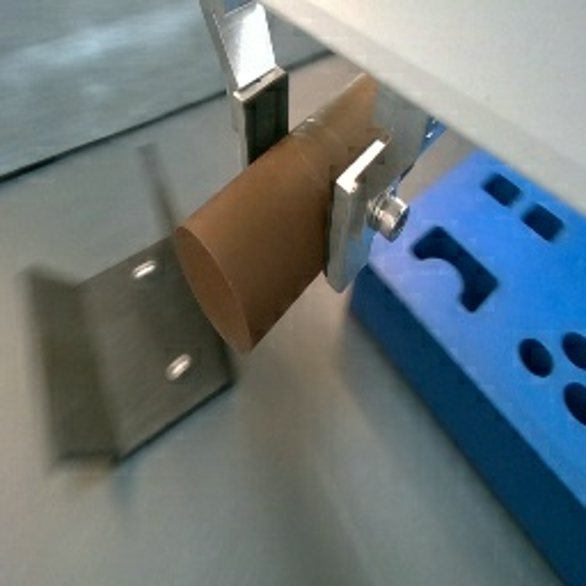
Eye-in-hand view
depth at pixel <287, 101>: 14.6 centimeters.
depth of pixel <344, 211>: 11.7 centimeters.
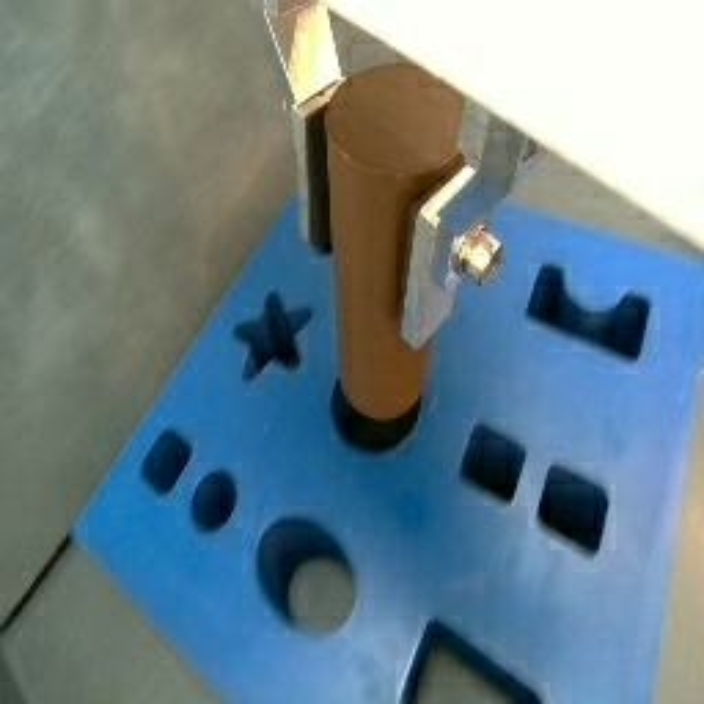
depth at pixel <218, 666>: 16.6 centimeters.
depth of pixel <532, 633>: 15.2 centimeters.
